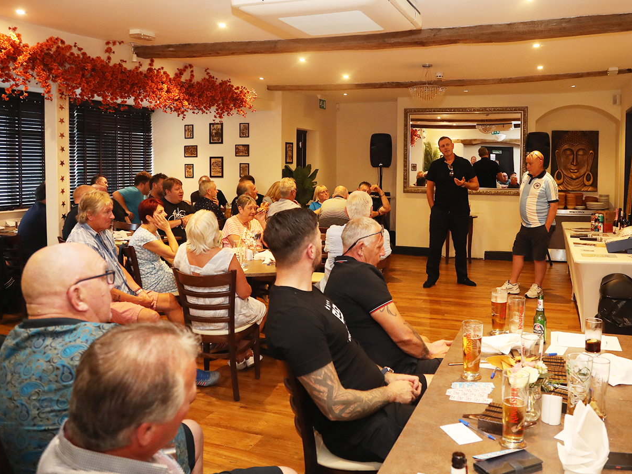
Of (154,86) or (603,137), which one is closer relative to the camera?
(154,86)

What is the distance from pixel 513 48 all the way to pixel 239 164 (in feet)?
18.8

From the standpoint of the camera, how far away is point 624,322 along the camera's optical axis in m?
4.82

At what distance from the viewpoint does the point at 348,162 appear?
13065mm

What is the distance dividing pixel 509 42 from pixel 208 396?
478 cm

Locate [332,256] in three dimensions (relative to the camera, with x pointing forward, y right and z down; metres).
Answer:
(4.85, 0.14, 0.16)

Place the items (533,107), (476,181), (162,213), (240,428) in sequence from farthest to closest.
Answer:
(533,107) > (476,181) > (162,213) > (240,428)

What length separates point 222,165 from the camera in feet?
36.1

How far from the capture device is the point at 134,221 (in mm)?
8377

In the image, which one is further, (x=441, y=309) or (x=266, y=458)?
(x=441, y=309)

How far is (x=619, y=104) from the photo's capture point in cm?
959

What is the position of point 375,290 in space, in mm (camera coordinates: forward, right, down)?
(2765, 292, 262)

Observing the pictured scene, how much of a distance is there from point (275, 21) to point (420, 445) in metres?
4.07

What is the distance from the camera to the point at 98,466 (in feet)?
4.17

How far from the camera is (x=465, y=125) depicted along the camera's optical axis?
35.0ft

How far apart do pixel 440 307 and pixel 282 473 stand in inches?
199

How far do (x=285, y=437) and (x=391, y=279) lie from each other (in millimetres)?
5199

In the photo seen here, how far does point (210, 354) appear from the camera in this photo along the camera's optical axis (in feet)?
14.2

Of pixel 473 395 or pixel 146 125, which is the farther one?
pixel 146 125

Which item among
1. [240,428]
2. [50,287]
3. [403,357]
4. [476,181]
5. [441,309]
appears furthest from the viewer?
[476,181]

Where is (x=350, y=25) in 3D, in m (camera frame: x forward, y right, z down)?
(4.93, 0.30, -1.85)

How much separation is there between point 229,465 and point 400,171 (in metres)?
8.58

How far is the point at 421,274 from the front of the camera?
8.89 metres
